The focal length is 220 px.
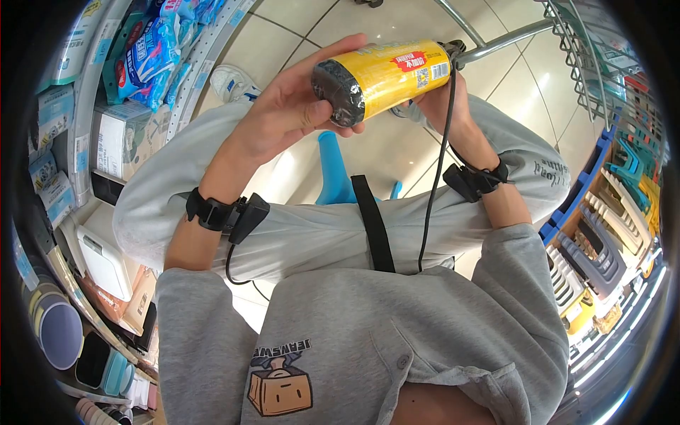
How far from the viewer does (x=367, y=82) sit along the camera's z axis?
13.3cm

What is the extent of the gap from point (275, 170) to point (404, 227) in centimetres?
50.8

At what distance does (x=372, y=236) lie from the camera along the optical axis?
0.354 metres

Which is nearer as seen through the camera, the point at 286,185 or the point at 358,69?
the point at 358,69

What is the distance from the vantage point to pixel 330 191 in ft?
1.652

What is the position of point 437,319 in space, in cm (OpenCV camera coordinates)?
(9.8, 11.1, 19.8)

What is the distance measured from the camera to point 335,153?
59.0 cm

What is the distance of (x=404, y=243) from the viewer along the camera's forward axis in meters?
0.364

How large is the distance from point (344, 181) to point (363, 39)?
1.274 ft

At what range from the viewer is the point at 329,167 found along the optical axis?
0.561m

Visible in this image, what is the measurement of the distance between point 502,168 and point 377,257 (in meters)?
0.239

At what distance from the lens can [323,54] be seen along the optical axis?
5.63 inches

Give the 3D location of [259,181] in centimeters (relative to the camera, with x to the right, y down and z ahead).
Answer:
(-29.4, -11.7, 70.5)

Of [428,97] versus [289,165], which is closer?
[428,97]

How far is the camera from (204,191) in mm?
198

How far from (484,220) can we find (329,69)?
0.347 metres

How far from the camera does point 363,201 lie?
0.393 m

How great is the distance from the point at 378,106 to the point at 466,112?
135 millimetres

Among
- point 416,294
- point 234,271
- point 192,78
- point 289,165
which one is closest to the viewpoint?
point 416,294

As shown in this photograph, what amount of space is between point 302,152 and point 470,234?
1.800 feet

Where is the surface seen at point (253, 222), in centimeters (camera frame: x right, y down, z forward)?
(-11.6, 0.9, 26.0)

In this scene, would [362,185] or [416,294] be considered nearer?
[416,294]

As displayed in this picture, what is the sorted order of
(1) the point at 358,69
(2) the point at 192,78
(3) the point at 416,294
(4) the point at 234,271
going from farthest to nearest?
(2) the point at 192,78
(4) the point at 234,271
(3) the point at 416,294
(1) the point at 358,69
